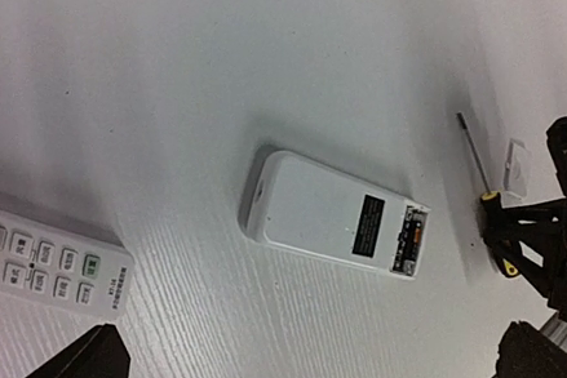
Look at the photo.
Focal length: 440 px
How far forward must the end effector still travel before its fingertips come level with the remote at (317, 209)? Answer: Roughly 14.4 cm.
aim check on the remote at (317, 209), tolerance 2.4 cm Answer: nope
